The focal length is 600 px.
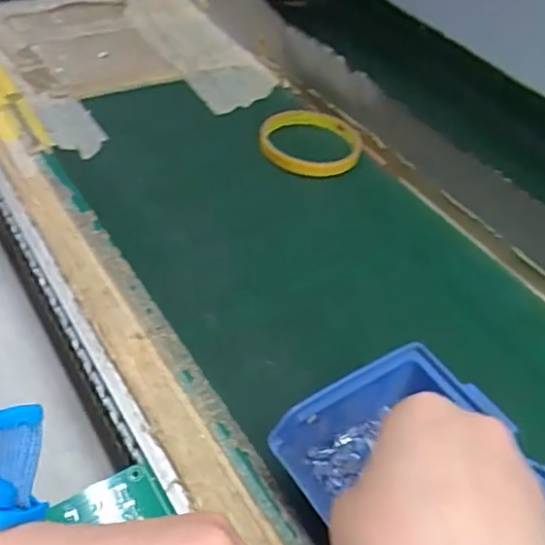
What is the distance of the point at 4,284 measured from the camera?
1.727 ft

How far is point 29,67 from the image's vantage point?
1.867 feet

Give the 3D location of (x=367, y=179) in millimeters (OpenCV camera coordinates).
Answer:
(76, -74, 487)

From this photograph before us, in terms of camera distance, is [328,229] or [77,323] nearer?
[77,323]

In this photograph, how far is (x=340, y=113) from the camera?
52.6 cm

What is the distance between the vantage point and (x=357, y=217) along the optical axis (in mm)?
460

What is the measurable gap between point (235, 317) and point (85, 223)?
0.12 metres

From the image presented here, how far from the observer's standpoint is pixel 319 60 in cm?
50.7

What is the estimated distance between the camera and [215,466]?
0.30 meters

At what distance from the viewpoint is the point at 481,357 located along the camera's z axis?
1.224 ft

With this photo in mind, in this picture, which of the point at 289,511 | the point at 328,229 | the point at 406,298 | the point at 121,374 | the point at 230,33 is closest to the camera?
the point at 289,511

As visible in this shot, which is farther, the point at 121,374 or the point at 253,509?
the point at 121,374

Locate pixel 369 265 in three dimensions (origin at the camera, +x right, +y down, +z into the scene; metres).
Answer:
(0.068, -0.005, 0.425)

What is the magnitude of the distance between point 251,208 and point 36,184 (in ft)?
0.51

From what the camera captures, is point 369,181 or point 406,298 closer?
point 406,298

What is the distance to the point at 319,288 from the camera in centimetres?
40.8

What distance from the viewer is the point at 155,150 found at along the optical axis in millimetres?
500

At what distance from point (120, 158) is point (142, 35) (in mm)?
205

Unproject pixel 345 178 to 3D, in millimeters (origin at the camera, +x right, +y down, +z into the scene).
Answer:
(59, -75, 489)

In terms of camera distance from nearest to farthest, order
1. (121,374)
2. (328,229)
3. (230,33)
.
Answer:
(121,374), (328,229), (230,33)

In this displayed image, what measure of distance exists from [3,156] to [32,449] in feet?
1.02

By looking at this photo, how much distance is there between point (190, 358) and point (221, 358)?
0.02 meters

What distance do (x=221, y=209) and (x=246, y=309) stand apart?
9.9 cm
